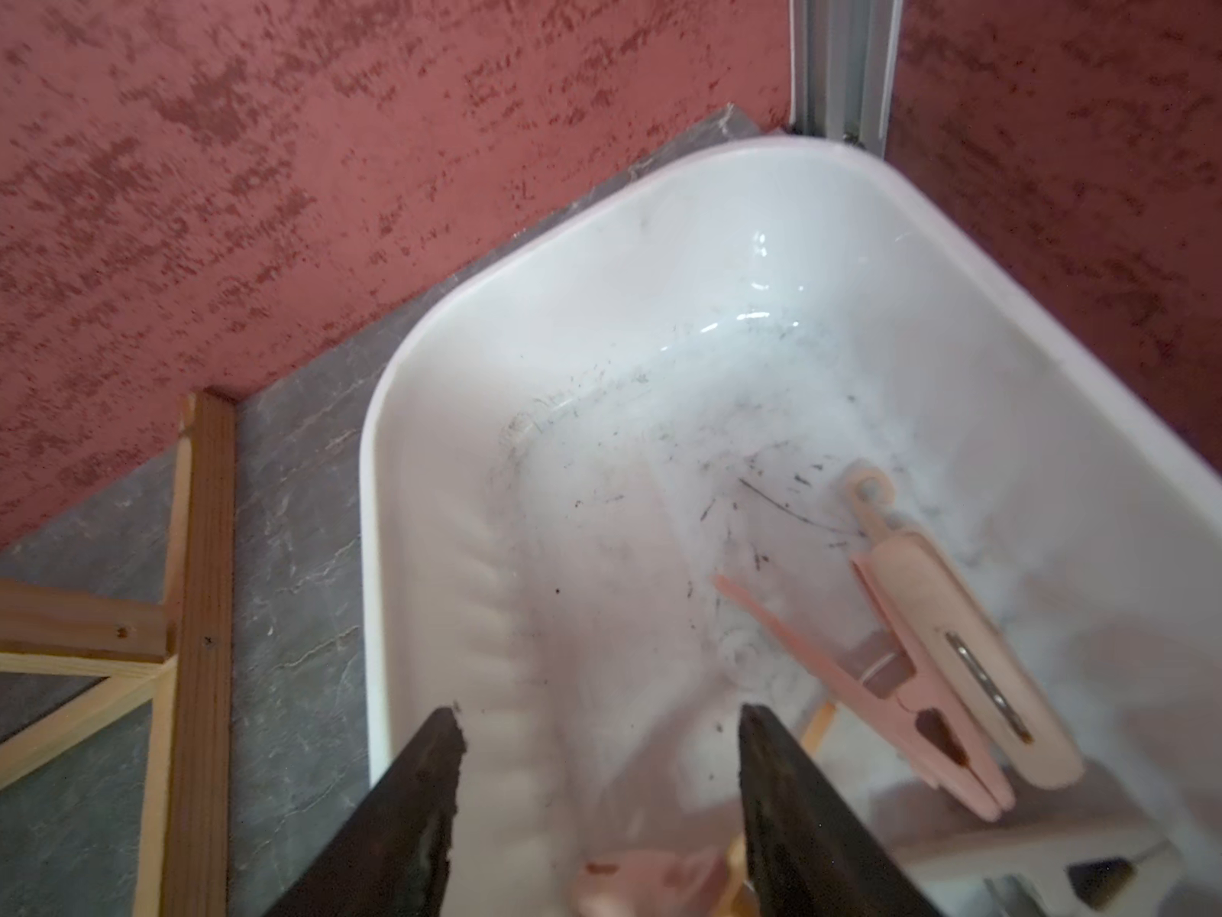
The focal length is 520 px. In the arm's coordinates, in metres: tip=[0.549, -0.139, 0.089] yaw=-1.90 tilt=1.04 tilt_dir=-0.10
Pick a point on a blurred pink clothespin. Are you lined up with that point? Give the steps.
Blurred pink clothespin: pixel (637, 874)
Where the gripper would land if lowered straight down: (681, 756)
Gap right in the image: about -0.012 m
Gap up in the image: about -0.025 m
Image right, in the arm's axes = (cos(yaw), sin(yaw)) = (cos(-1.90), sin(-1.90)) = (-0.323, -0.946)
Image up, in the arm's axes = (-sin(yaw), cos(yaw)) = (0.946, -0.323)
Move = gap right * image right + gap up * image up = -0.012 * (-0.323, -0.946) + (-0.025) * (0.946, -0.323) = (-0.020, 0.019) m
New position = tip + move = (0.549, -0.139) + (-0.020, 0.019) = (0.529, -0.120) m
Length of the move = sqrt((-0.020)^2 + 0.019^2) = 0.028 m
Lined up (within 0.02 m)? 0.028 >= 0.02, so no
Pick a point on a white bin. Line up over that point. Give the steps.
White bin: pixel (378, 444)
Where the gripper would land if lowered straight down: (681, 756)
Gap right in the image: about -0.077 m
Gap up in the image: about 0.079 m
Image right, in the arm's axes = (cos(yaw), sin(yaw)) = (cos(-1.90), sin(-1.90)) = (-0.323, -0.946)
Image up, in the arm's axes = (-sin(yaw), cos(yaw)) = (0.946, -0.323)
Move = gap right * image right + gap up * image up = -0.077 * (-0.323, -0.946) + 0.079 * (0.946, -0.323) = (0.100, 0.047) m
New position = tip + move = (0.549, -0.139) + (0.100, 0.047) = (0.649, -0.092) m
Length of the move = sqrt(0.100^2 + 0.047^2) = 0.110 m
Lined up before the move (within 0.02 m)? 0.110 >= 0.02, so no
